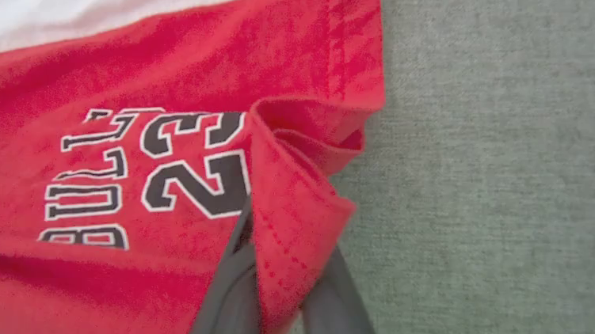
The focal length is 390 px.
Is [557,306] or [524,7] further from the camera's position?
[524,7]

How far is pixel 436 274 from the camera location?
110 mm

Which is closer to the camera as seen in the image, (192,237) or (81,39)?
(192,237)

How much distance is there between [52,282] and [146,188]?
1.64 inches

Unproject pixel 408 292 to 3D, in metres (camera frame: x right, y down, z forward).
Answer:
(0.031, 0.035, 0.110)

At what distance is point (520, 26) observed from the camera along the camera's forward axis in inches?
5.21

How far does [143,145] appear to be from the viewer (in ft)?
0.399

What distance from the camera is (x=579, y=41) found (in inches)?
5.01

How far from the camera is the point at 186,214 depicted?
11.1cm

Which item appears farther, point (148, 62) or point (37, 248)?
point (148, 62)

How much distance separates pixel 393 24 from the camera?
0.139 m

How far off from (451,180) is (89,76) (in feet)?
0.437

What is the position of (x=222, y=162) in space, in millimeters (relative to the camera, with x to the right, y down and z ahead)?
(-21, -1, 111)

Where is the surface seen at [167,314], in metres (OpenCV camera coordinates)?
(-0.037, 0.043, 0.111)

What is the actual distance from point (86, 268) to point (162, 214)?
28 millimetres

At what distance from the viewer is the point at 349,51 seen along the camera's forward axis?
0.133 meters

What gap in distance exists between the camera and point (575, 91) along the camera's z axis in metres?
0.122

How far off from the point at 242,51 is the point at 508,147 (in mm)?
90

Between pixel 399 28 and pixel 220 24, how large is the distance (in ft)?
0.205

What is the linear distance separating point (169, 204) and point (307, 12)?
78 mm

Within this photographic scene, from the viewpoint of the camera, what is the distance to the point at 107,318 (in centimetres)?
11.3
